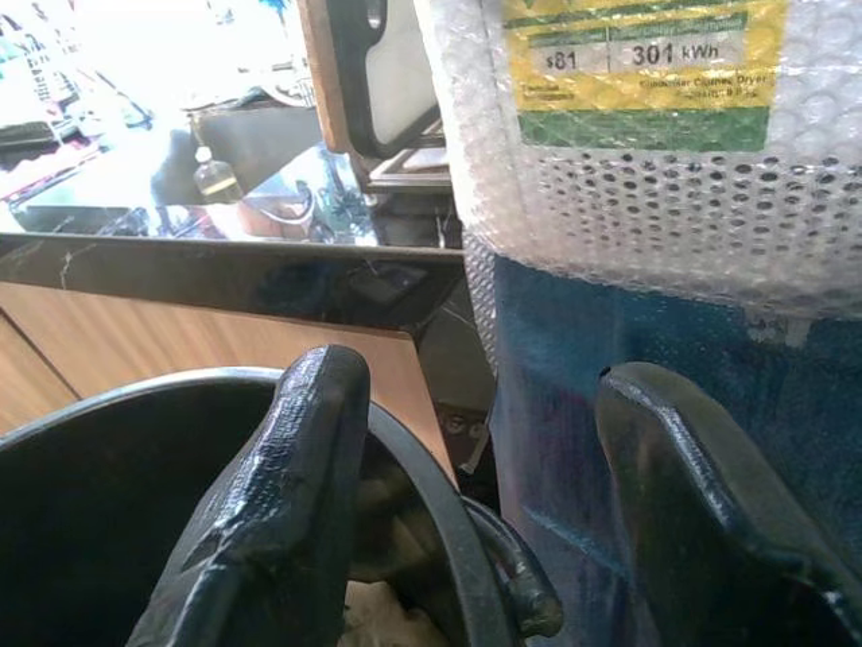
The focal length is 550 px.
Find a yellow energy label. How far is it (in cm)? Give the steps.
Position in the image: (660, 74)
Edges: (512, 75), (776, 75)
Apparent size = 776 - 512 = 264 px
Actual size ≈ 8.1 cm
Depth = focal length × actual size / apparent size = 550 × 8.1 / 264 = 16.9 cm
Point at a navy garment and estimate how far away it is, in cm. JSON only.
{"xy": [785, 376], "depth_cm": 21.1}
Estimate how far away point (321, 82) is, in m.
0.392
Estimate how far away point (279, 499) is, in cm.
6.1
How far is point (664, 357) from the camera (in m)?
0.238
